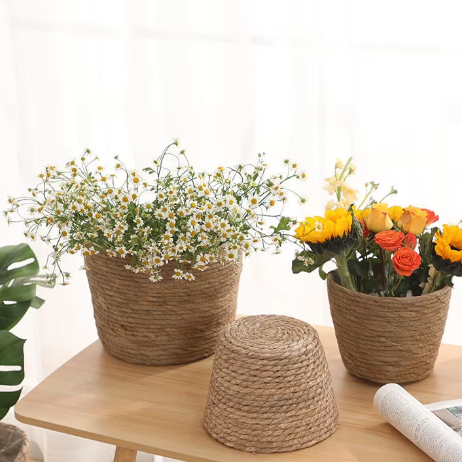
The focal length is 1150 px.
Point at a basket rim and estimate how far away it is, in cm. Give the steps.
Pixel: (387, 299)
Endpoints: (327, 284), (449, 295)
Span in pixels = sqrt((449 - 327)**2 + (295 - 284)**2) = 122 px
Actual span ~ 15.4 cm
Depth = focal length * actual span / span in pixels = 1150 * 15.4 / 122 = 145.2 cm
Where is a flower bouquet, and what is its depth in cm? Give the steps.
Pixel: (158, 245)
Endpoints: (8, 218), (278, 250)
Span in pixels = sqrt((278 - 8)**2 + (250 - 218)**2) = 272 px
Actual span ~ 35.7 cm
Depth = focal length * actual span / span in pixels = 1150 * 35.7 / 272 = 150.9 cm
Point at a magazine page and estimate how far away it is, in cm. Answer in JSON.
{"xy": [434, 437], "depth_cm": 133.9}
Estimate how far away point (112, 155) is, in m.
1.994
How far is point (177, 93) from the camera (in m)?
1.892
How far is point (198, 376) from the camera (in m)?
1.548
